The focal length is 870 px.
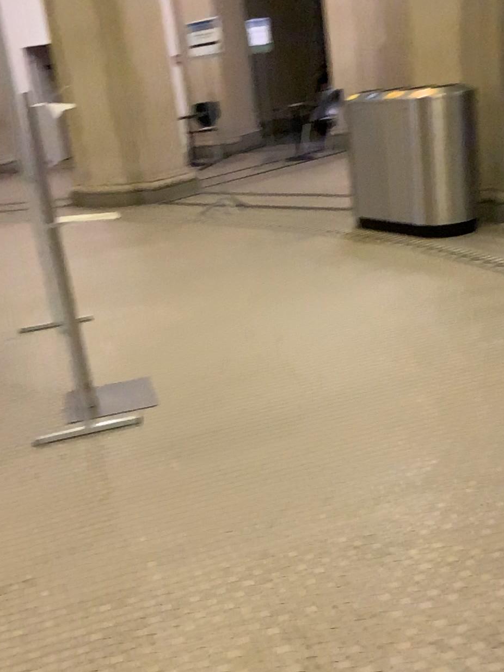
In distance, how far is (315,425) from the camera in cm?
339

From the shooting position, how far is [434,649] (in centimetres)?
204

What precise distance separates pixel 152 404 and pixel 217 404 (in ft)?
0.99

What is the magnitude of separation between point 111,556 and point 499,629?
46.5 inches

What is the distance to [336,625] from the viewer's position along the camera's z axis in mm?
2177

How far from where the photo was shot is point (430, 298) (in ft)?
15.9

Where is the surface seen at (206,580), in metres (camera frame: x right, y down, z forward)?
(-0.13, 0.70, 2.46)

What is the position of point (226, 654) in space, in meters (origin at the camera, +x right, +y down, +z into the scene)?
(-0.06, 0.79, 2.13)

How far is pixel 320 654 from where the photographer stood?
208cm

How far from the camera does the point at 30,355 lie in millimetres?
4754

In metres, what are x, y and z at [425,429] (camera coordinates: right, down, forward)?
(0.65, 0.35, 3.23)

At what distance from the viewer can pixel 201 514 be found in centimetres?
283

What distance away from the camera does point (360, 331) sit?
4443mm

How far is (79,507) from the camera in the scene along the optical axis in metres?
2.98
